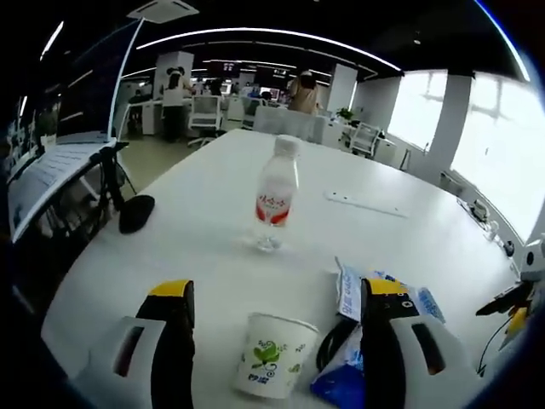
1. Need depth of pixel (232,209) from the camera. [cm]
35.7 centimetres
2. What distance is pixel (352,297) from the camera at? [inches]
7.6 inches
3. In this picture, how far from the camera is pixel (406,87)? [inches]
106.5 inches
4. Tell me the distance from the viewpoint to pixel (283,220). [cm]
24.1 centimetres
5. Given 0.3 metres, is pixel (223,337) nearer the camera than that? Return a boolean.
True
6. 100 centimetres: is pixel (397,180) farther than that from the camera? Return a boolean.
False
